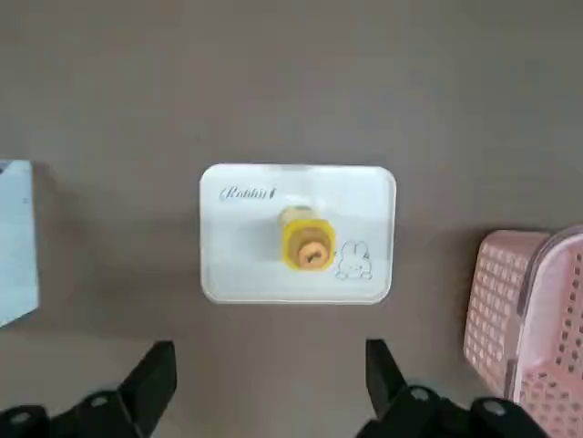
i need the depth for the spot at pixel (298, 191)
Report lengths in mm.
Answer:
561
Please report the distance between the lens and the spot at pixel (547, 211). Report lengths in mm.
Answer:
576
Find the depth of the spot at pixel (288, 359). Report lengths in mm.
Answer:
595
Say the depth of the spot at pixel (474, 64). Report lengths in mm.
Answer:
545
I want to know how far the spot at pixel (31, 270) is from the camera. Report lengths in mm.
Answer:
556
How far does the spot at pixel (441, 27) lie from the point of view of this shot? Report lengths in mm.
Answer:
537
In this picture, how far from the camera is the spot at pixel (464, 357)? Report lengths in mm.
Answer:
603
What is the Euclidean distance between the spot at pixel (547, 211) and the spot at pixel (31, 270)? Report lengths in mm.
Answer:
841
